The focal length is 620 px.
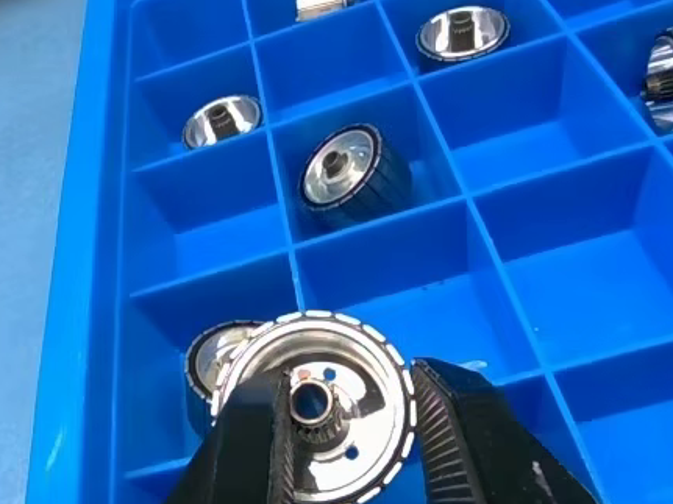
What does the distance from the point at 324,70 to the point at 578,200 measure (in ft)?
0.399

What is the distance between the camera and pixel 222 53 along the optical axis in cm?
24.7

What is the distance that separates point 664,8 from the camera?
206mm

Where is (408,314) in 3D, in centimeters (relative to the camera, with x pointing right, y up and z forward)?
(2.2, -2.0, 19.2)

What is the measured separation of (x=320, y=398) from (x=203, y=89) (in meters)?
0.179

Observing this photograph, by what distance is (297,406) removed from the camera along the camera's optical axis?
0.351 feet

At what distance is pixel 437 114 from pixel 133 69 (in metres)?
0.123

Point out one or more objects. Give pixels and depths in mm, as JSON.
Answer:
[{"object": "roller", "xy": [314, 409], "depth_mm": 109}]

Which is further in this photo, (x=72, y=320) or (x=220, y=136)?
(x=220, y=136)

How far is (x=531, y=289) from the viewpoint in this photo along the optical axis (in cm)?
18.8

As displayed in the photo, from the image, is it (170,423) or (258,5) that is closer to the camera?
(170,423)

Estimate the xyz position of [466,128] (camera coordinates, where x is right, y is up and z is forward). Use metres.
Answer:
(0.046, 0.043, 0.227)

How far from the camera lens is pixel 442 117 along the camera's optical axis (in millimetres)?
222

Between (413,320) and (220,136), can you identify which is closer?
(413,320)

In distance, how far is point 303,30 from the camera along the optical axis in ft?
0.808

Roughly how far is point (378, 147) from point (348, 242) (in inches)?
1.59

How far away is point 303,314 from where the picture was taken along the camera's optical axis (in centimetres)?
11.8

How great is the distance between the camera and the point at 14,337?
23.3 cm
